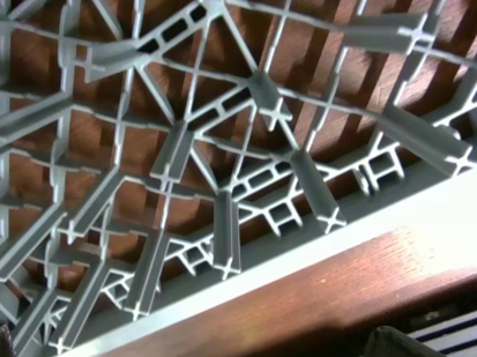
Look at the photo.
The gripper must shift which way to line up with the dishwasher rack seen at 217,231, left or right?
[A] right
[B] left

[A]

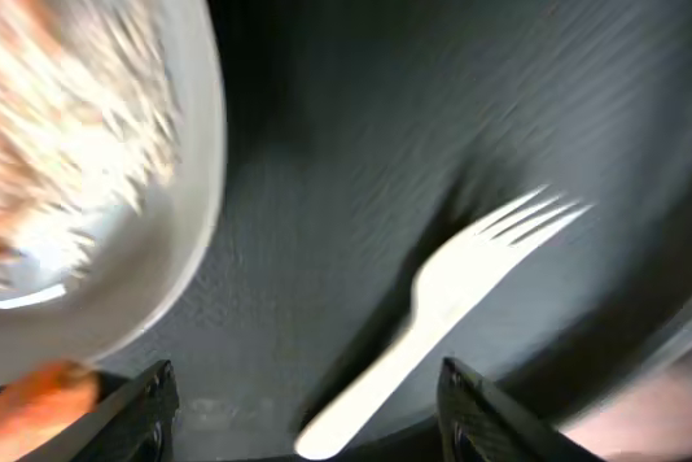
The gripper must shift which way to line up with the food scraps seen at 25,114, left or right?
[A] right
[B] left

[B]

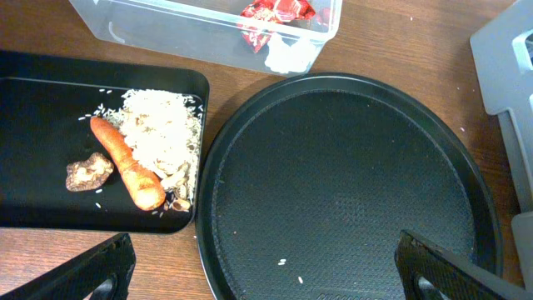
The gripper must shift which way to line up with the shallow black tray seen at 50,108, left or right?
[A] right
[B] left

[B]

